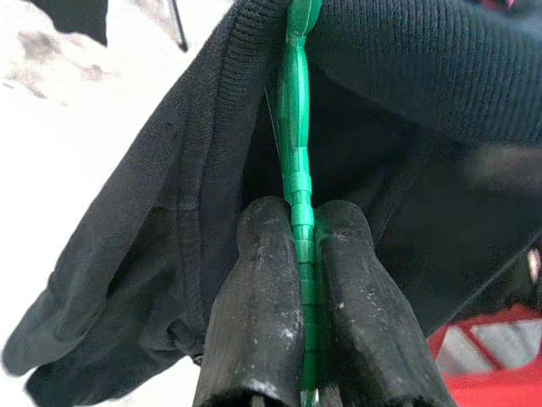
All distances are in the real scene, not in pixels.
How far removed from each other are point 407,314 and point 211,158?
71mm

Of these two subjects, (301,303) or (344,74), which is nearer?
(301,303)

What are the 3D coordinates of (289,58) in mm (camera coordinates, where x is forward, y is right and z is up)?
(84, 5, 37)

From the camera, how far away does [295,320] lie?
0.184ft

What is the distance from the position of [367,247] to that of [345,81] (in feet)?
0.143

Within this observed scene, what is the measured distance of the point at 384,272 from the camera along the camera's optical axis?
0.216 feet

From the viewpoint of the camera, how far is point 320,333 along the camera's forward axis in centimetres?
6.8

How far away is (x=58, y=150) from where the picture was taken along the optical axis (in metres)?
0.805

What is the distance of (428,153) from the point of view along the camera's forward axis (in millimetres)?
111

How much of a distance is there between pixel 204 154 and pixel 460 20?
0.071 metres

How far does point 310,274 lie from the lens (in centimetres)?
7.4

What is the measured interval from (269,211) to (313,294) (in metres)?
0.023

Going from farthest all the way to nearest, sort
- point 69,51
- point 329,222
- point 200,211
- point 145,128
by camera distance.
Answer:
point 69,51
point 200,211
point 145,128
point 329,222

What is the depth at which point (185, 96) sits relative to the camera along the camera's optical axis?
8.9cm

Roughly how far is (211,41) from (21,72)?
3.405ft

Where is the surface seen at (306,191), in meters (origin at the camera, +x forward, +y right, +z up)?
(0.085, 0.009, 0.004)

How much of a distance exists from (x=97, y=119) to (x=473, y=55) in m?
0.971

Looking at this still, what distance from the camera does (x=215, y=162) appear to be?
4.15 inches

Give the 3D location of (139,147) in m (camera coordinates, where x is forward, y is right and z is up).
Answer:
(0.106, -0.041, 0.019)

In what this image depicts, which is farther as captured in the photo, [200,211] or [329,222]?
[200,211]

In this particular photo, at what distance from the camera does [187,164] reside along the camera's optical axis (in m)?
0.105

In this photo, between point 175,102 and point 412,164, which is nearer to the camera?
point 175,102

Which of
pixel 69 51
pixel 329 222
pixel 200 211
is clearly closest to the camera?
pixel 329 222
